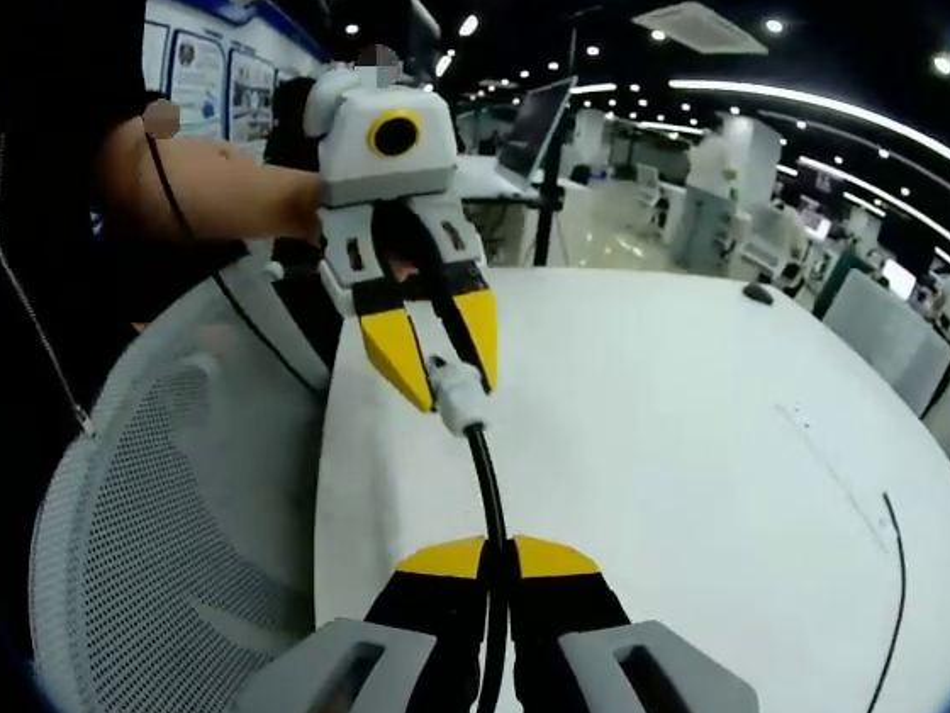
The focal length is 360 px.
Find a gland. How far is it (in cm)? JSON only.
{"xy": [457, 394], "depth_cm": 14.4}
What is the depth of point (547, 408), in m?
0.372
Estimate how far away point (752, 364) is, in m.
0.477
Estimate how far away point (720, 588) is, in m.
0.199
